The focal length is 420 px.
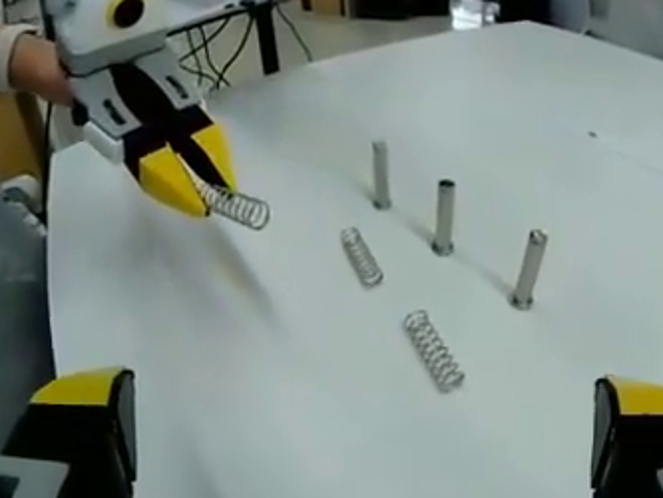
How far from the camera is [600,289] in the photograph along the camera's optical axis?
0.842 ft

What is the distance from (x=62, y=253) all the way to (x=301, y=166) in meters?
0.256

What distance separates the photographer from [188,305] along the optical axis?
0.944ft

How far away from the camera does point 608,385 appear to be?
0.308 feet

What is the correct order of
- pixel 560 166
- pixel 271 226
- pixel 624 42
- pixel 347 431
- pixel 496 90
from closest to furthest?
pixel 347 431 < pixel 271 226 < pixel 560 166 < pixel 496 90 < pixel 624 42

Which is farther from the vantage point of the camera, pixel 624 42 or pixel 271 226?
pixel 624 42

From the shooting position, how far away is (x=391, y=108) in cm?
51.8

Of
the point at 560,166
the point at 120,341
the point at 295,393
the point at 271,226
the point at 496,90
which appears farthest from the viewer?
the point at 496,90

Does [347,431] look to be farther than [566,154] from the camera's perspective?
No

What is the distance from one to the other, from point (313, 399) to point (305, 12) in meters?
5.549

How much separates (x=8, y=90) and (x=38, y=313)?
18.9 centimetres

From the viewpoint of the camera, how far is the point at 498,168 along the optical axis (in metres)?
0.388

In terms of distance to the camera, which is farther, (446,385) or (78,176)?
(78,176)

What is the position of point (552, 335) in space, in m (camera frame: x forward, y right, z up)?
(0.236, 0.137, -0.058)

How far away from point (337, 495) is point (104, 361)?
175 mm

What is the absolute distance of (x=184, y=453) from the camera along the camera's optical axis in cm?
20.2

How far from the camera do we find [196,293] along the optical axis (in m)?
0.297

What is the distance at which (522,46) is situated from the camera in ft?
2.451

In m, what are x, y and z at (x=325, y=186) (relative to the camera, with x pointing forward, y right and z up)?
(0.389, -0.006, 0.058)

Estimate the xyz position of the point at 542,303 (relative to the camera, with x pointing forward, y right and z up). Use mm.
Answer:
(256, 140, -40)

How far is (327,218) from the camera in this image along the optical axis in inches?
13.81

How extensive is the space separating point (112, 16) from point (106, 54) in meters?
0.028

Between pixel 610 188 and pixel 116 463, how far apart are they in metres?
0.429
